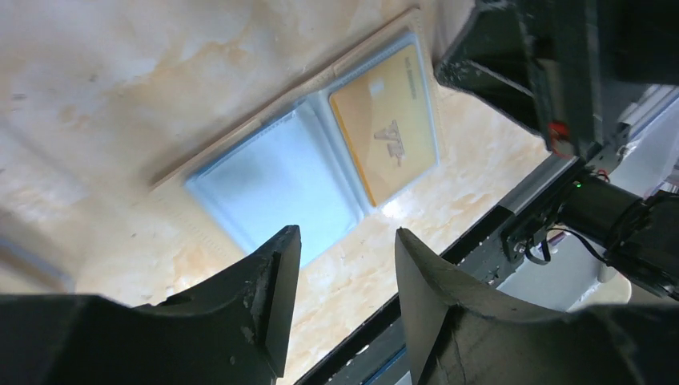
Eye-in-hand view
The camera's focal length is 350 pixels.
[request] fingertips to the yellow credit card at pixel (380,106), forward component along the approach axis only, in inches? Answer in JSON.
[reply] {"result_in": 3.1}
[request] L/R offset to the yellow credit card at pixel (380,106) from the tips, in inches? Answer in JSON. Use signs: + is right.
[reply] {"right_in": 0.8}
